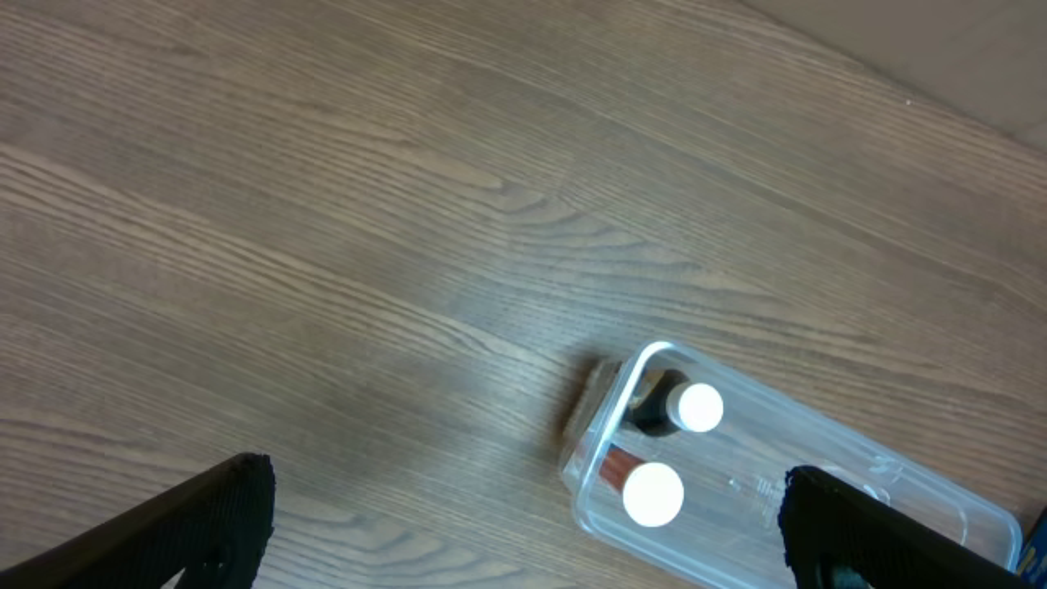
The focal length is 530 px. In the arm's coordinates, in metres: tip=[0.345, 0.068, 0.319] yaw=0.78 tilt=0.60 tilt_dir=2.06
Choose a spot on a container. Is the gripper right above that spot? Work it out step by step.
Container: pixel (717, 545)
Spot straight below the gripper: (443, 387)
Gap right in the picture ≈ 0.228 m
Gap up in the picture ≈ -0.132 m
Picture right, in the arm's axes = (cos(yaw), sin(yaw)) = (cos(0.78), sin(0.78)) = (0.711, 0.703)
Picture up, in the arm's axes = (-sin(yaw), cos(yaw)) = (-0.703, 0.711)
Move = gap right × picture right + gap up × picture up = 0.228 × (0.711, 0.703) + (-0.132) × (-0.703, 0.711) = (0.255, 0.066) m
Target = tip + move = (0.345, 0.068) + (0.255, 0.066) = (0.600, 0.134) m
Length of the move = √(0.255² + 0.066²) = 0.263 m
Lined up (within 0.02 m)? 0.263 ≥ 0.02, so no
